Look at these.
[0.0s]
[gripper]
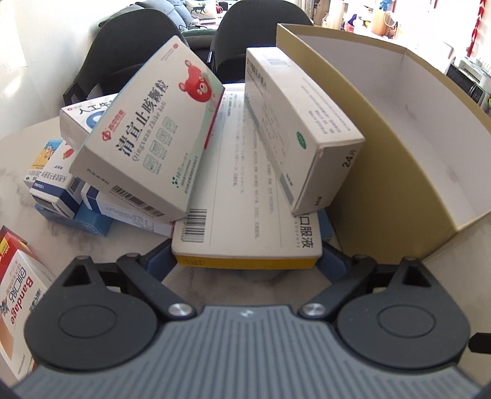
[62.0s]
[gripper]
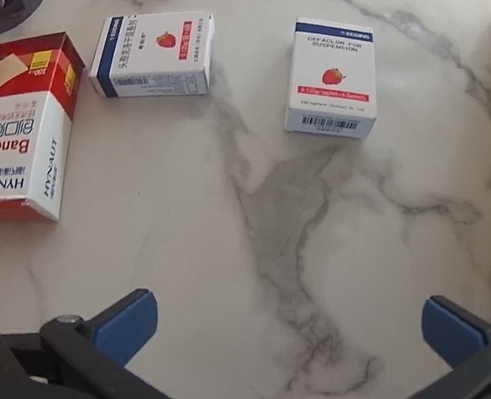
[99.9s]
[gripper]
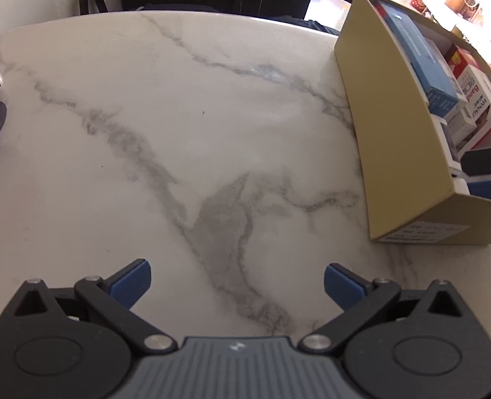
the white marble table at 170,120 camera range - 25.8 centimeters
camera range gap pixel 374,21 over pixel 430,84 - 3.4 centimeters
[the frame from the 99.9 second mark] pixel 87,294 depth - 7.6 centimeters
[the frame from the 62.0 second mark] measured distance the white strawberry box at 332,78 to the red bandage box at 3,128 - 22.2 centimeters
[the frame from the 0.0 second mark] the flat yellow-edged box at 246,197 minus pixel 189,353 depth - 10.0 centimeters
